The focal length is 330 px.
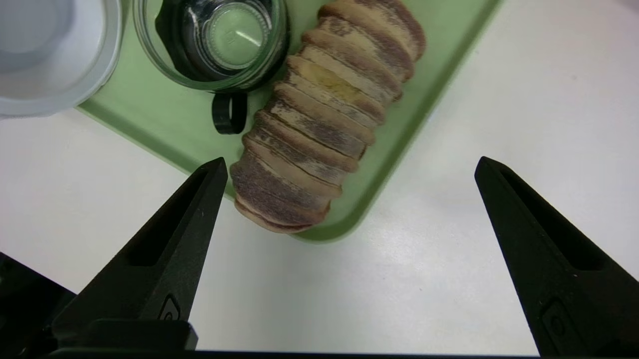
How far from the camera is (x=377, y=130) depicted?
0.213 meters

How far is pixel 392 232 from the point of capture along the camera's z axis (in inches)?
8.90

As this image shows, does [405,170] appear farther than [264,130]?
Yes

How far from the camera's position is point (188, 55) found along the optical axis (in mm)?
198

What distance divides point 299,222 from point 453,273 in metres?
0.119

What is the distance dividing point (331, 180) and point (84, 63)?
170 mm

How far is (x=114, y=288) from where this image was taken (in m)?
0.066

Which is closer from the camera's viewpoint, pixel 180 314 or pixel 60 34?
pixel 180 314

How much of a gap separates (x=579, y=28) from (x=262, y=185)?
212mm

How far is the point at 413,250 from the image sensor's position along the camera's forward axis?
0.227 m

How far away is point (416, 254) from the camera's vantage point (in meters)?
0.228

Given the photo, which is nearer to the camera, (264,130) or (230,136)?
(264,130)

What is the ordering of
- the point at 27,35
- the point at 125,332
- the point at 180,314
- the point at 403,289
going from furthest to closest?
the point at 403,289 → the point at 27,35 → the point at 180,314 → the point at 125,332

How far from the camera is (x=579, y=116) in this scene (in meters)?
0.203

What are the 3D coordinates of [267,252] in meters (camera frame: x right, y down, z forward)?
(-0.040, 0.051, 0.236)

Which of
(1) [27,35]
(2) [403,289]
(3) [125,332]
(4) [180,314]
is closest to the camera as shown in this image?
(3) [125,332]

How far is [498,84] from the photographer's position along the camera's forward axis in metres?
0.203

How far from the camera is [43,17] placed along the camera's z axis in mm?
174

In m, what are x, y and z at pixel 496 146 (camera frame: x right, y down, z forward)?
(0.114, -0.023, 0.210)

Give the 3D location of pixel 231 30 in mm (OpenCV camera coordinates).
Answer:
(-59, -98, 209)

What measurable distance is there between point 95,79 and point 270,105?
122mm

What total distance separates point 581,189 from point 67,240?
37.2 cm

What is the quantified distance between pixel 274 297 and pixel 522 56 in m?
0.234
